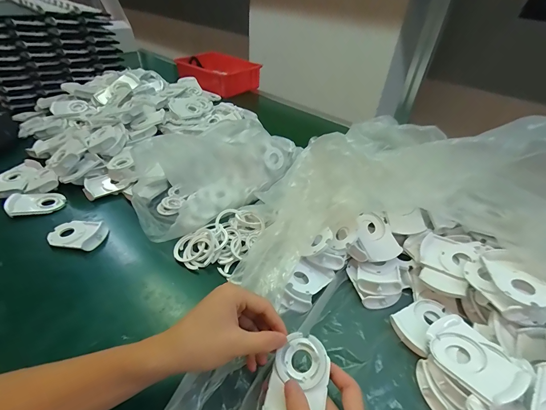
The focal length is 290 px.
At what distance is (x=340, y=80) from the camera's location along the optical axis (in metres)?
1.881

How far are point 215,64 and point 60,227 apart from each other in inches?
39.55

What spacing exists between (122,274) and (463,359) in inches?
17.75

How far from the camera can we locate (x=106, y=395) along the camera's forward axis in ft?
0.811

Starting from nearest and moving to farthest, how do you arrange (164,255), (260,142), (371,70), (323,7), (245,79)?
(164,255), (260,142), (245,79), (323,7), (371,70)

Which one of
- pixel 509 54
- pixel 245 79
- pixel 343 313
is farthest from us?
pixel 509 54

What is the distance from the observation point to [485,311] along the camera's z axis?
38.0 centimetres

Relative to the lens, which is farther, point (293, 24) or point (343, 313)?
point (293, 24)

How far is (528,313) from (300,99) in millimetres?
1740

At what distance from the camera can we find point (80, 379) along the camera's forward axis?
24.9 centimetres

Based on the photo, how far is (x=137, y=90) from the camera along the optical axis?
78.9cm

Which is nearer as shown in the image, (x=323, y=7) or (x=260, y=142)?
(x=260, y=142)

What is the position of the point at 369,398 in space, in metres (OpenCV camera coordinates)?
(0.105, 0.211, 0.312)

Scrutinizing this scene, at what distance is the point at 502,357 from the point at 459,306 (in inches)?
3.96

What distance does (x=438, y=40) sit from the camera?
41.23 inches

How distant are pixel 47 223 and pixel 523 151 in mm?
724

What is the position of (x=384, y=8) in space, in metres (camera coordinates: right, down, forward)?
(0.638, -1.121, 1.638)

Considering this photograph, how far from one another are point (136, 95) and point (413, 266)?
30.07 inches

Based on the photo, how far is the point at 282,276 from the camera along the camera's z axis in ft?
1.194

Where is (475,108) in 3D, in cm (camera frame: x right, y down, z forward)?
(82.0, -39.0, 115.8)

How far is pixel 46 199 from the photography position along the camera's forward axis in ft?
1.743

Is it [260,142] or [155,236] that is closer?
[155,236]

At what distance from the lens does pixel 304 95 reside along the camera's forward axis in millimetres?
1861
